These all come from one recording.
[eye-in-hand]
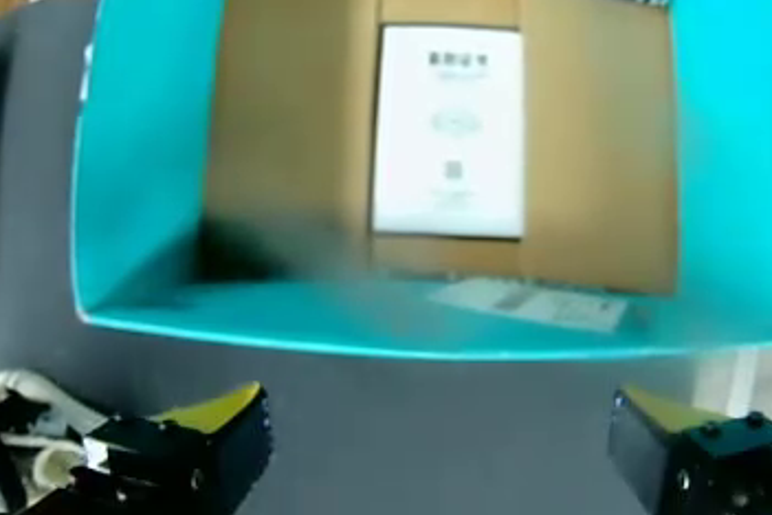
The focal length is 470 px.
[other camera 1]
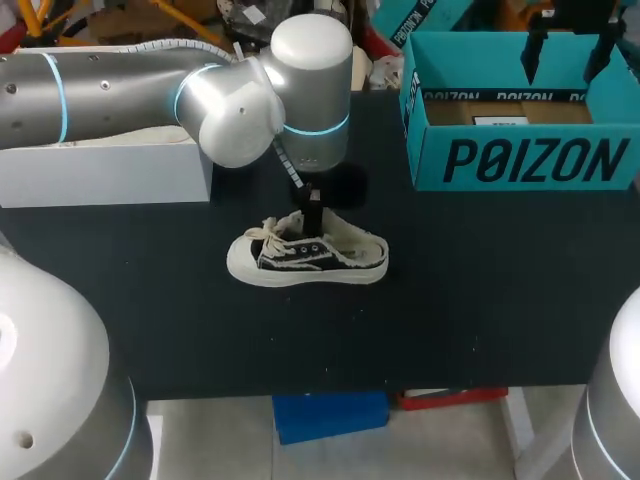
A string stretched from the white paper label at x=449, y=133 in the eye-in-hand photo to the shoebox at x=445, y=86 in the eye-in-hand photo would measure 3.7 cm.
